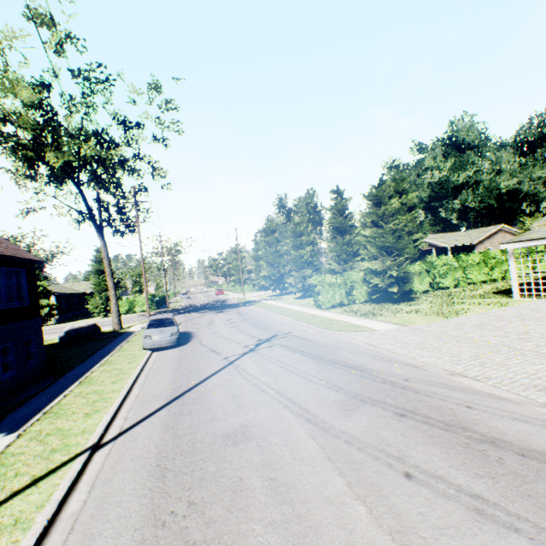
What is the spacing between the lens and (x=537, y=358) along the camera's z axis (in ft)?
26.0

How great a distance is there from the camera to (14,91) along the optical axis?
58.7ft

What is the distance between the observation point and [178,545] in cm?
355

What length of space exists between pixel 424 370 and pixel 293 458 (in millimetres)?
5095

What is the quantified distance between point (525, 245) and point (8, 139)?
3514 cm

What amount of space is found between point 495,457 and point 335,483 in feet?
8.50

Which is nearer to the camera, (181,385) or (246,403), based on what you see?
(246,403)

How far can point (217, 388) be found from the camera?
8.58 m

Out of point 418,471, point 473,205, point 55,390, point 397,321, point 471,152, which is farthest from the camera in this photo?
point 471,152

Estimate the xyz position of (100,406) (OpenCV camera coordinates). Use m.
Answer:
(-5.06, 3.94, 8.05)

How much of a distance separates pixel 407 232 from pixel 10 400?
32407 millimetres

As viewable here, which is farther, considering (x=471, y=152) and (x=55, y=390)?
(x=471, y=152)

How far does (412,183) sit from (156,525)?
77.2 meters

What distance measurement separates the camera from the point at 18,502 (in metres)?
4.53

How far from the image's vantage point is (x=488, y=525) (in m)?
3.30

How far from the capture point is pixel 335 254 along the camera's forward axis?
31030 mm

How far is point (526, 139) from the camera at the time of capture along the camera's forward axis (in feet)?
169

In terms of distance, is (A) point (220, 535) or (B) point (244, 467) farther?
(B) point (244, 467)

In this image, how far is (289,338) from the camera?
14113 millimetres

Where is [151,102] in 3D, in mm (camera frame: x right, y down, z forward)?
(-10257, -14351, 23085)

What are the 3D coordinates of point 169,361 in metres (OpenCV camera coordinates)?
(-4.75, 4.07, 12.53)

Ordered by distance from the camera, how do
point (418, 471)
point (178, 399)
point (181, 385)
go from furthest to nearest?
point (181, 385) → point (178, 399) → point (418, 471)

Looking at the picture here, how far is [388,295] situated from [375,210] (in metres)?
7.47
